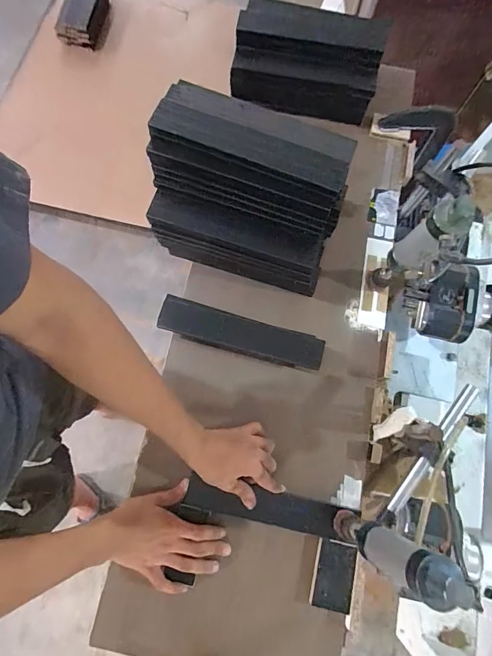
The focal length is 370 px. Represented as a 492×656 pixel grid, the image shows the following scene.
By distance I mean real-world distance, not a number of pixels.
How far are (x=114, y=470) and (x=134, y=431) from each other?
0.158m

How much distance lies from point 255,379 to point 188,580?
12.97 inches

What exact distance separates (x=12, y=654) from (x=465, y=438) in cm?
159.1

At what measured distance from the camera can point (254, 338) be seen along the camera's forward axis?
64.9 cm

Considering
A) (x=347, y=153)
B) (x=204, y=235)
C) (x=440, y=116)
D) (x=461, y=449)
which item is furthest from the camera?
(x=461, y=449)

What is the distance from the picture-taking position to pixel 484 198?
1.160m

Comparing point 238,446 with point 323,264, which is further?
point 323,264

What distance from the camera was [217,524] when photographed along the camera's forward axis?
606 millimetres

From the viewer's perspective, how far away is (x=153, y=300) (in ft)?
5.380

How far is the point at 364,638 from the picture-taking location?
4.440 ft

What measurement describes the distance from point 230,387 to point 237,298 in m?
0.175

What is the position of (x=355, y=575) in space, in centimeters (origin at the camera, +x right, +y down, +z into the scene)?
(17.0, 38.4, 58.0)

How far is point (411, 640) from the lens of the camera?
2.816 ft

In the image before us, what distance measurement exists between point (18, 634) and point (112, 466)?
0.583 meters

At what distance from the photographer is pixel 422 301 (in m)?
0.693

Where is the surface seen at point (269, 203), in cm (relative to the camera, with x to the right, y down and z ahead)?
(3.6, -18.8, 56.4)

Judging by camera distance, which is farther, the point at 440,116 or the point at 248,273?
the point at 440,116

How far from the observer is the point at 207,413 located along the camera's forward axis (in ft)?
2.173

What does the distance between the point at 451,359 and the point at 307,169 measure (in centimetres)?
50.4

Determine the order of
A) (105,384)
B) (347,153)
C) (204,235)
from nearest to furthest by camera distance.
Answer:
1. (105,384)
2. (347,153)
3. (204,235)

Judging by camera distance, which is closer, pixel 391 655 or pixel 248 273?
pixel 248 273

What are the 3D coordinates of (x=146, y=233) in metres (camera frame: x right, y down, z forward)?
(-0.450, -0.428, 1.686)

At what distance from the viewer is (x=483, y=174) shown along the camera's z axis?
1110 mm
